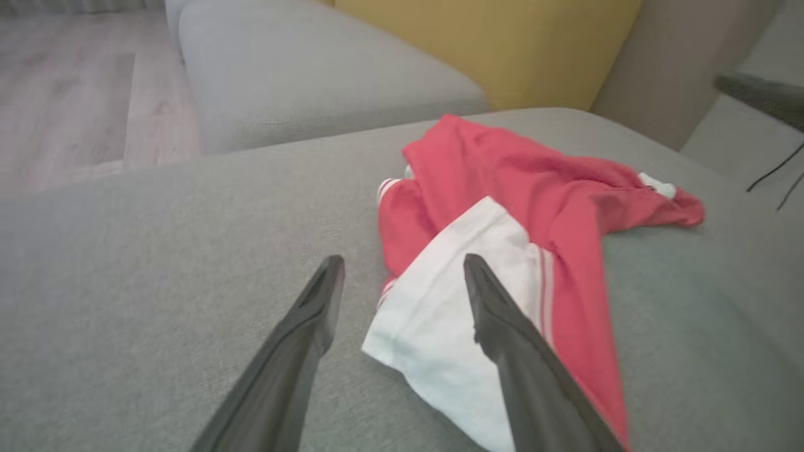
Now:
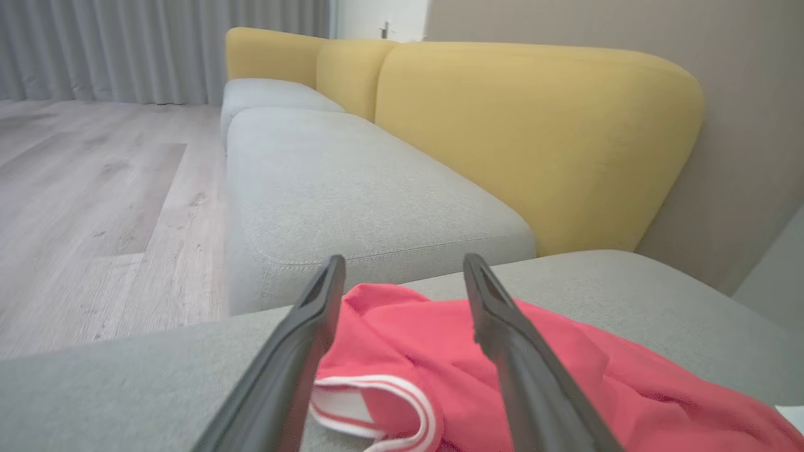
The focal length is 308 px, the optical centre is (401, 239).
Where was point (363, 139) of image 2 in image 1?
[322, 20]
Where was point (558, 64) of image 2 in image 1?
out of view
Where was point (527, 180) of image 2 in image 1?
[484, 50]
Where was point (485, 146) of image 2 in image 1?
[445, 20]
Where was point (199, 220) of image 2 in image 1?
[168, 127]
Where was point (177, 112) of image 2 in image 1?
[113, 20]
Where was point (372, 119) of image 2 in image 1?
[331, 3]
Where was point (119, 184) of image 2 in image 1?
[75, 100]
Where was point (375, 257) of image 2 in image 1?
[341, 117]
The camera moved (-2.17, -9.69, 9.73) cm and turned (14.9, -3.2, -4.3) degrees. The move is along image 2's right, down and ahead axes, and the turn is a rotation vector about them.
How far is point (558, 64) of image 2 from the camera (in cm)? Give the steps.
In image 1: out of view, so can't triangulate
Depth ≈ 62.9 cm
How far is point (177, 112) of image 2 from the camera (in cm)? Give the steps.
In image 1: (113, 20)
Lens distortion: too large to triangulate
Depth ≈ 244.3 cm
